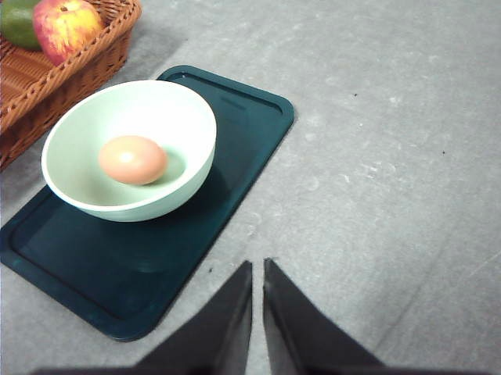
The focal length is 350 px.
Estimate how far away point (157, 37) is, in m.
0.452
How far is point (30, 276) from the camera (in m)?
0.274
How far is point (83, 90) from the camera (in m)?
0.376
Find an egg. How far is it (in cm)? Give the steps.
Location: (131, 160)
Edge pixels: (99, 155), (166, 164)
Apparent size = sqrt((166 - 99)^2 + (164 - 155)^2) = 68 px
Actual size ≈ 5.4 cm
Depth = focal length * actual size / apparent size = 350 * 5.4 / 68 = 27.8 cm
